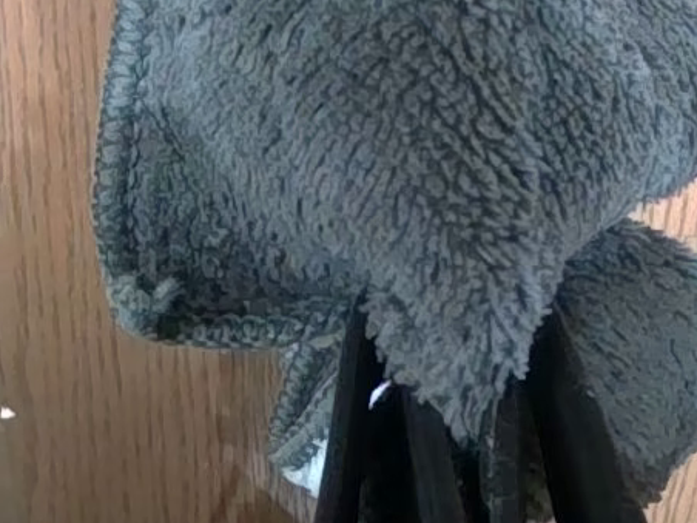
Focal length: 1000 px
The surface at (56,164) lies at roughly 46 centimetres from the camera.
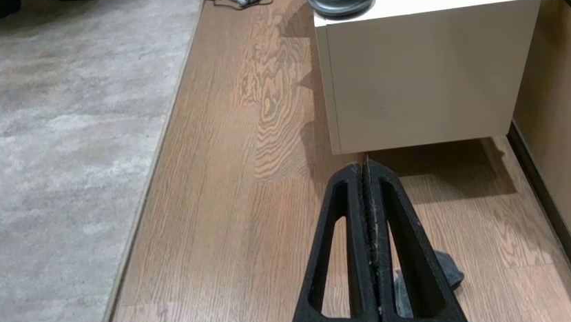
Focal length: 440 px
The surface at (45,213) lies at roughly 113 centimetres from the camera.
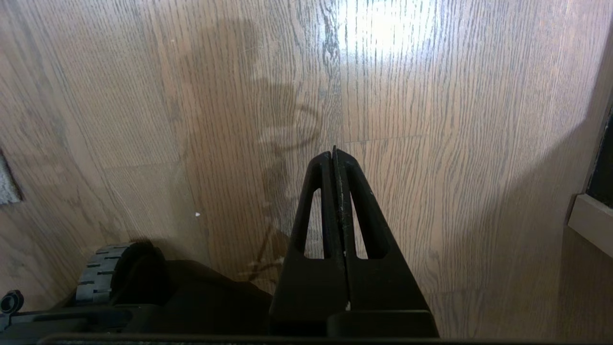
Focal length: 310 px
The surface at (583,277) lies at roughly 56 centimetres from the camera.
